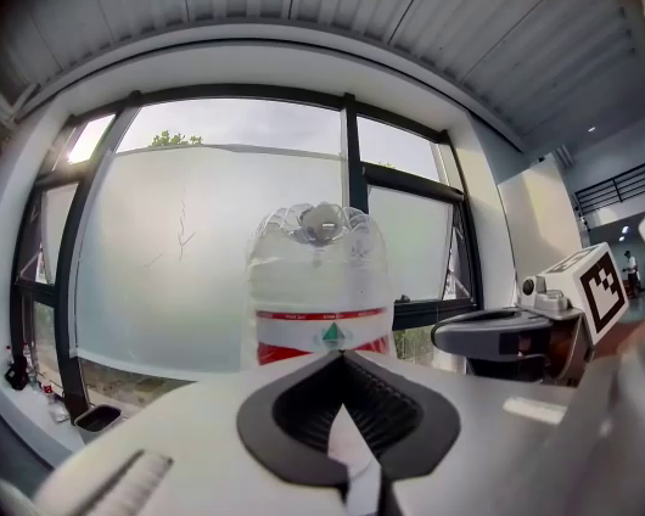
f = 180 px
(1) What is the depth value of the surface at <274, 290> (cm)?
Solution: Approximately 22.9 centimetres.
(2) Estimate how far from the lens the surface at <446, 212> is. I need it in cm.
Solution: Around 120.1 centimetres.
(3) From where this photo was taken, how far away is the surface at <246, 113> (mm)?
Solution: Its depth is about 1027 millimetres.
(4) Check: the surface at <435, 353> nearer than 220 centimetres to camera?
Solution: Yes.
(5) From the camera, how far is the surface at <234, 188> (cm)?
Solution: Maybe 91.8 centimetres.
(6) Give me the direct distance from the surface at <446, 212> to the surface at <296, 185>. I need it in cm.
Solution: Roughly 110.7 centimetres in a straight line.
